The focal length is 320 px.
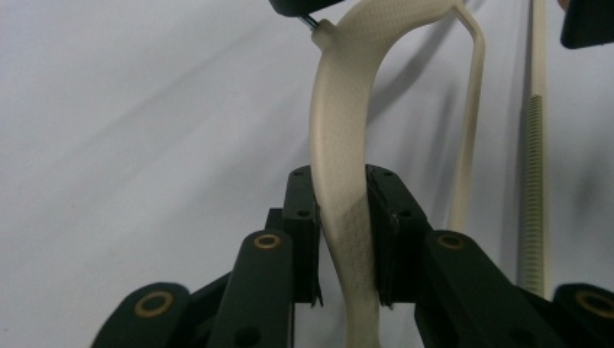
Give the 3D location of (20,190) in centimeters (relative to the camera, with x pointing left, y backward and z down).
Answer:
(9.8, -10.7, 0.6)

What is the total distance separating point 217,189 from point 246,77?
0.055 m

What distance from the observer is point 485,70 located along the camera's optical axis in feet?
0.579

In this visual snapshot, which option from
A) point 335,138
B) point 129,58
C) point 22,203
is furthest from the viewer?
point 129,58

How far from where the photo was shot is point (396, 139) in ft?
0.475

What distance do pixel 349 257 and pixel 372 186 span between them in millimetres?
21

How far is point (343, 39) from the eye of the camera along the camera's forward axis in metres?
0.078

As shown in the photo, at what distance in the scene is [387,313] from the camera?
0.104 meters

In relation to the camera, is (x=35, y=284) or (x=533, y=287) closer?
(x=35, y=284)

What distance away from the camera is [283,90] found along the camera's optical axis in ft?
0.471

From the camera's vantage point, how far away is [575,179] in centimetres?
15.5

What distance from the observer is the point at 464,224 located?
13.3cm

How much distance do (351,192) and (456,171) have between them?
0.084m

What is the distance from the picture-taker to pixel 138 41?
5.54 inches

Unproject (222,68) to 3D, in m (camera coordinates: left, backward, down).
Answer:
(0.039, -0.143, -0.048)

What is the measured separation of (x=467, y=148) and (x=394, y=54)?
6.2 cm

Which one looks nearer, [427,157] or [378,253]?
[378,253]

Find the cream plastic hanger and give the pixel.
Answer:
(341, 145)
